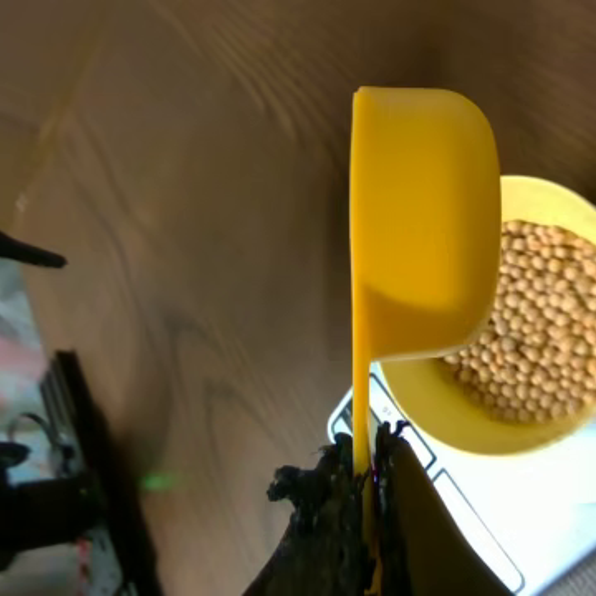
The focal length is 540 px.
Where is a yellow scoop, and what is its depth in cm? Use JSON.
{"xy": [426, 182], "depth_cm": 10.1}
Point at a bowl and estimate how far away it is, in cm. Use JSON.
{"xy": [436, 406], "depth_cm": 25.4}
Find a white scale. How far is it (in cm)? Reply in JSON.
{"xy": [540, 505], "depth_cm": 25.7}
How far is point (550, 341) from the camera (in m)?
0.243
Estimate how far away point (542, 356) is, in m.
0.245
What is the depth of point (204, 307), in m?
0.491
